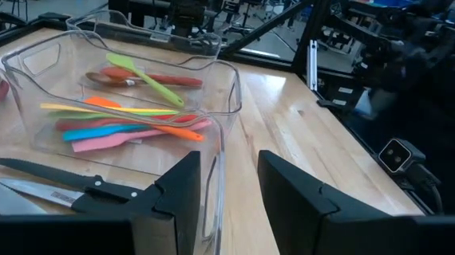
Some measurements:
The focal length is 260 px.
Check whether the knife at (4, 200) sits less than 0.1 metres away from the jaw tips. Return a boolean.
False

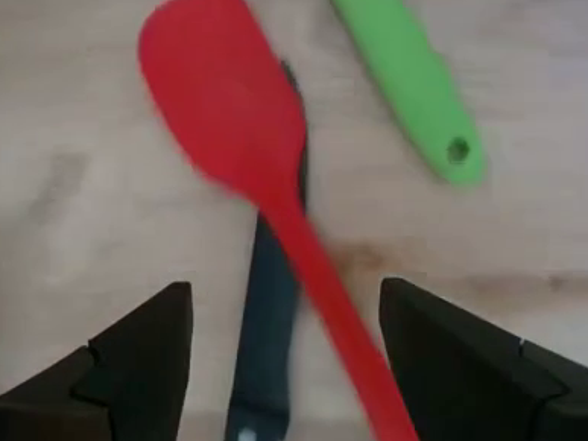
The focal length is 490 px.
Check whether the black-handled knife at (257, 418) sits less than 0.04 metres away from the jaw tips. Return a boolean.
False

